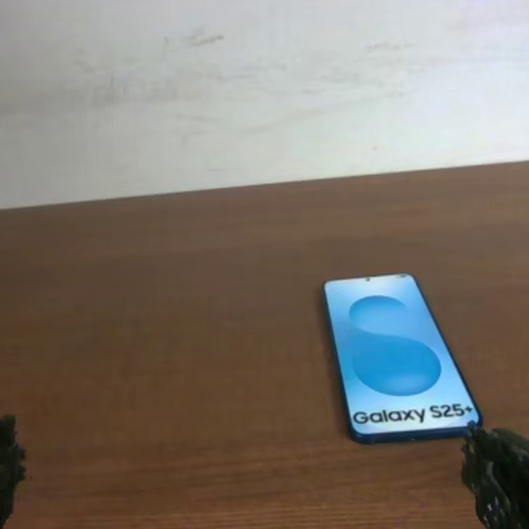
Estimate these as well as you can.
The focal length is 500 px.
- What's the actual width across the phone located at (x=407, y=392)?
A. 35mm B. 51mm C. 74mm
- C
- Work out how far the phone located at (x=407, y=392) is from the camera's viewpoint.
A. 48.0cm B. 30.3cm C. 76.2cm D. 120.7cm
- B
